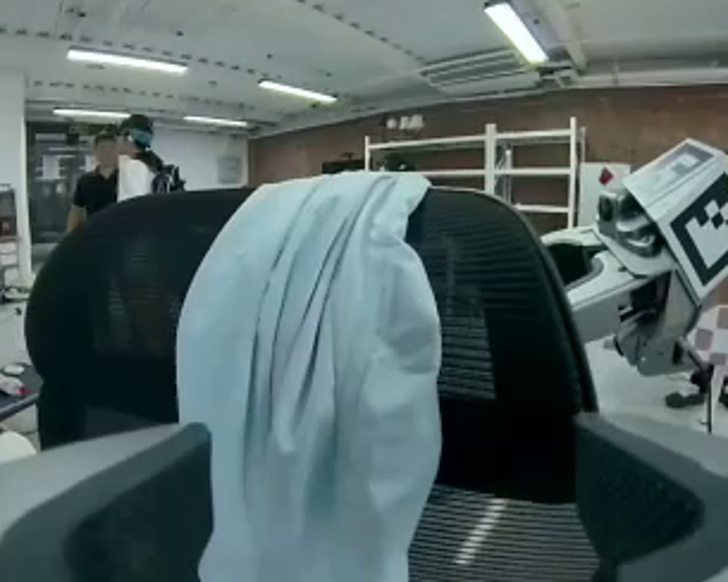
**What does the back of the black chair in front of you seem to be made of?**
Black mesh

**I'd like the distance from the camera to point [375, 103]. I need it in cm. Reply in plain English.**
It's roughly 453cm from the lens.

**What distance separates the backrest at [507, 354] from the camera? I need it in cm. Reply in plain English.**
Maybe 15cm.

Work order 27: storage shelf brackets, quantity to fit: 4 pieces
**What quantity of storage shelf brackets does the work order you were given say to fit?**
4 pieces

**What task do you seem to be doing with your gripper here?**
Handling a cloth on a chair

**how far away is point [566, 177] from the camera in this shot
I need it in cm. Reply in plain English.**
Somewhere near 364cm.

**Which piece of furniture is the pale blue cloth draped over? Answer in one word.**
Chair

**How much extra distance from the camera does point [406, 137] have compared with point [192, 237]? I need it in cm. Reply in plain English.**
By about 429cm.

